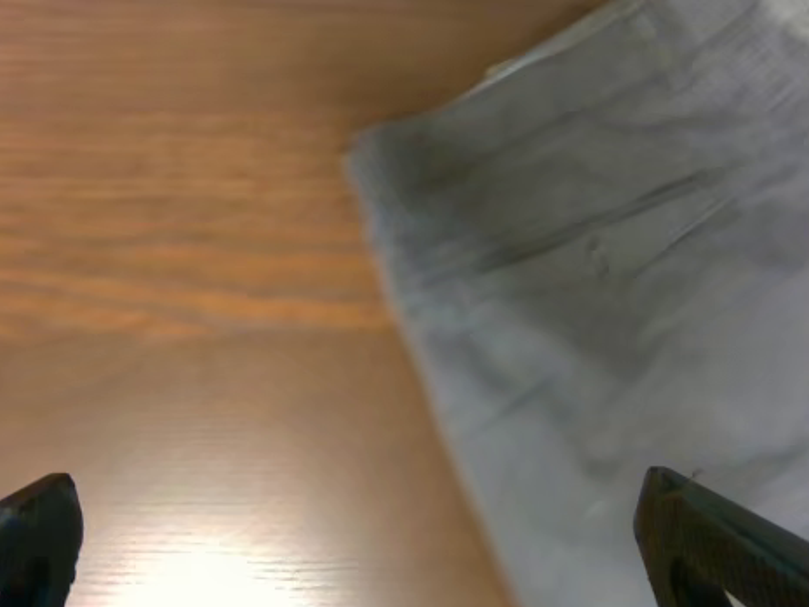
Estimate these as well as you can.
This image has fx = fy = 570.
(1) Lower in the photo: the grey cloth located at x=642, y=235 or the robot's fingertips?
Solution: The robot's fingertips are lower in the photo.
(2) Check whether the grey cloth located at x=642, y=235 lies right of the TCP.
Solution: yes
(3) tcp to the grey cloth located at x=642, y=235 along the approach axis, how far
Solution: Something like 21.8 centimeters.
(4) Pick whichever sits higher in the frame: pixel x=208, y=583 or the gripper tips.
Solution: The gripper tips are higher in the frame.
